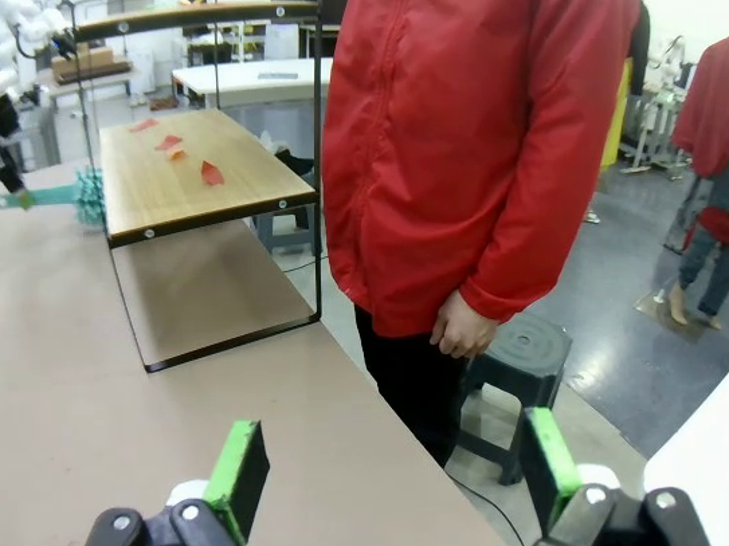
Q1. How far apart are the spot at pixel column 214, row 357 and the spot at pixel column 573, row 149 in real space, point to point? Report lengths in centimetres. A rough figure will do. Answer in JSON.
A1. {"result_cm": 44}

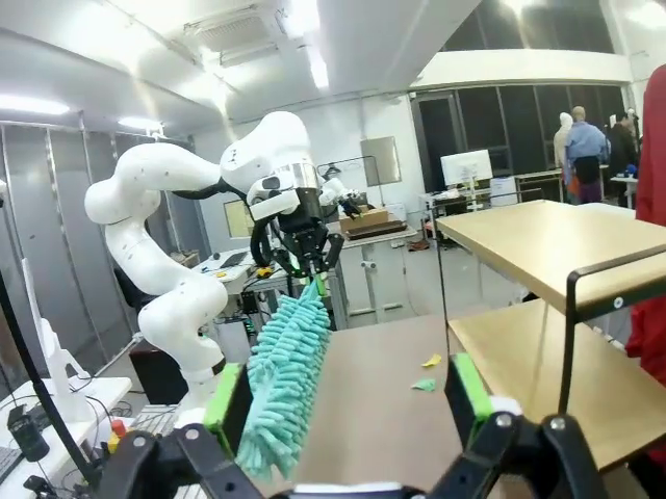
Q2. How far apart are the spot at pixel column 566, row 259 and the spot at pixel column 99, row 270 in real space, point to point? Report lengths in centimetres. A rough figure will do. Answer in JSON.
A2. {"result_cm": 401}

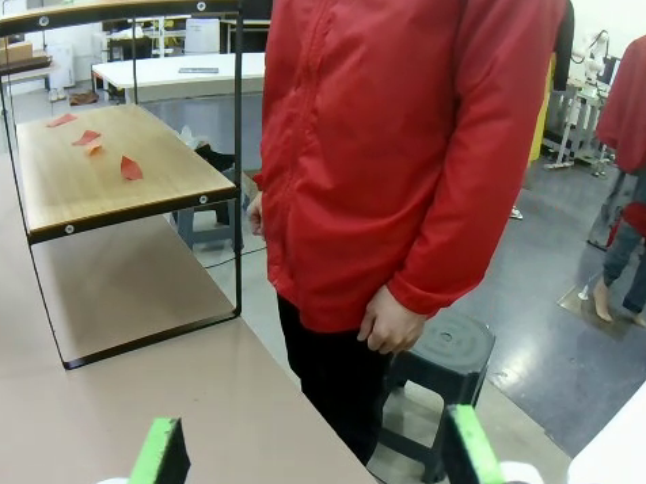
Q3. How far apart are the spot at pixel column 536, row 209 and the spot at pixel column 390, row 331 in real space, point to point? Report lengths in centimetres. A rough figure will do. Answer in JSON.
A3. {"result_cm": 313}

